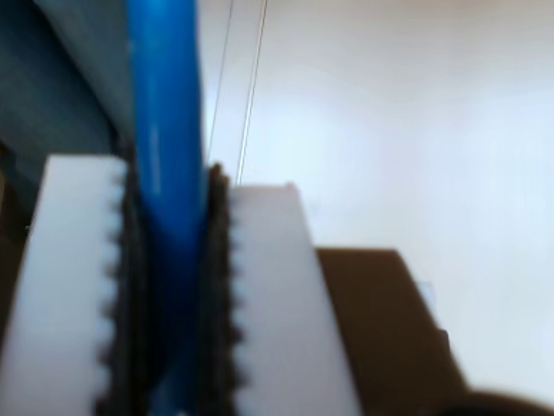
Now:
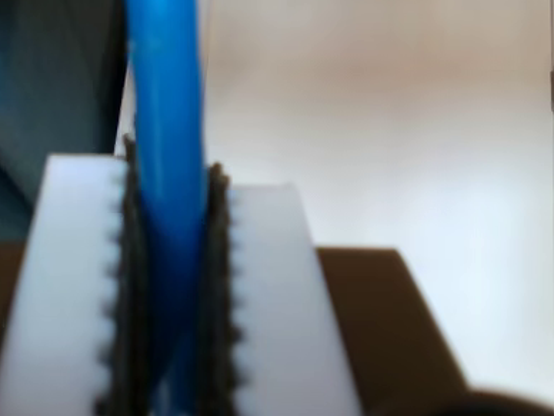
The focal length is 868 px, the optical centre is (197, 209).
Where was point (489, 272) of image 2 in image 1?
[549, 179]
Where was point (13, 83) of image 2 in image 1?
out of view
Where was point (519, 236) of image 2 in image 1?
out of view
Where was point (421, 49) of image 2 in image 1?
out of view
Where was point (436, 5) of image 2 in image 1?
out of view
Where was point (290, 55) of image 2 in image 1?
out of view
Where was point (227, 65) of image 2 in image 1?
out of view
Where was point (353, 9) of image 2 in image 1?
out of view
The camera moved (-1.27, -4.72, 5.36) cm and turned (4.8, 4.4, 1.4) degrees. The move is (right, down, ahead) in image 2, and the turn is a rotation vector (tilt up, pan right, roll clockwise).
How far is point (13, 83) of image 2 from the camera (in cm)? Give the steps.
Match in image 1: out of view, so can't triangulate
Depth by eye ≈ 112.5 cm
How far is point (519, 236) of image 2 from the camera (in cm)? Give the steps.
Match in image 1: out of view, so can't triangulate
Depth by eye ≈ 163.6 cm
